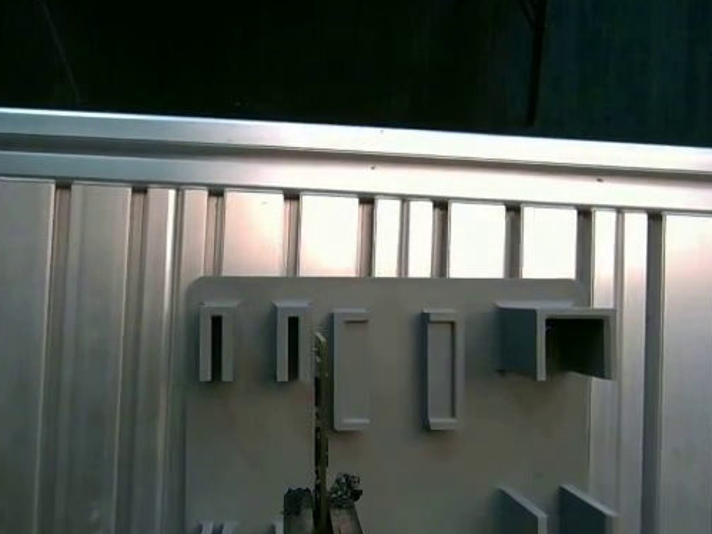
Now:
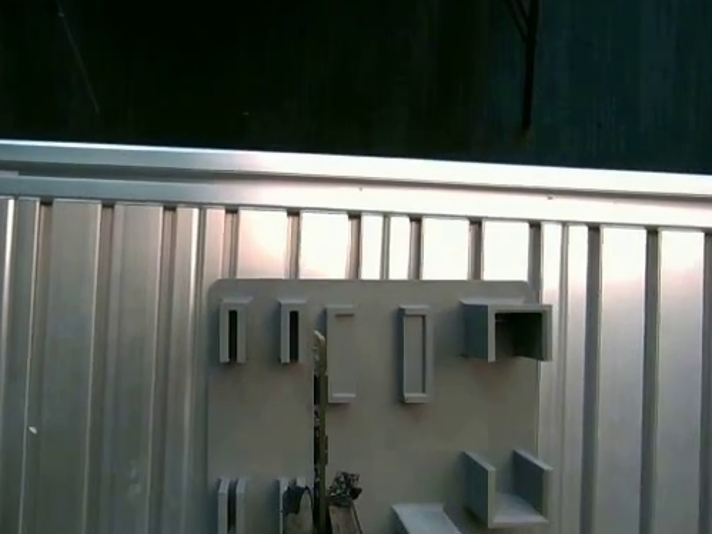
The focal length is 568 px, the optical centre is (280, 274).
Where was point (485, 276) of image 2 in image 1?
[525, 274]
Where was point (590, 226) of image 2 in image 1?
[650, 213]
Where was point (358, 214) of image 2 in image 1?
[371, 198]
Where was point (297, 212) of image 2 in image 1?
[296, 194]
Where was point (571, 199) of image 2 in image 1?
[626, 181]
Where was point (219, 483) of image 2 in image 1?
[199, 530]
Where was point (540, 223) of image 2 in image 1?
[590, 209]
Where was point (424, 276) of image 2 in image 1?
[451, 273]
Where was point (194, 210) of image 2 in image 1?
[170, 192]
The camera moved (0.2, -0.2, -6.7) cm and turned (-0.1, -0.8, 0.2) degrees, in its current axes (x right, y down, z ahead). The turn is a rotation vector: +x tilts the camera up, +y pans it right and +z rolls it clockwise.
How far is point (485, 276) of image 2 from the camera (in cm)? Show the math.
Same point in image 1: (525, 274)
Lens distortion: small
Without the rotation = (525, 274) rotated by (0.1, 0.8, -0.2) degrees = (534, 272)
Parallax in x = 534 - 485 = 49 px
Pixels from centre = 534 - 280 = 254 px
Depth = (focal length * move right - pixels from centre * move ahead) / parallax = (568 * 0.2 - 254 * (-6.7)) / 49 = (113.6 - (-1701.8)) / 49 = 1815.4 / 49 = 37.0 cm
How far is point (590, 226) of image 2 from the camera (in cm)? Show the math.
Same point in image 1: (650, 213)
Lens distortion: small
Without the rotation = (650, 213) rotated by (0.1, 0.8, -0.2) degrees = (661, 210)
Parallax in x = 661 - 590 = 71 px
Pixels from centre = 661 - 280 = 381 px
Depth = (focal length * move right - pixels from centre * move ahead) / parallax = (568 * 0.2 - 381 * (-6.7)) / 71 = (113.6 - (-2552.7)) / 71 = 2666.3 / 71 = 37.6 cm
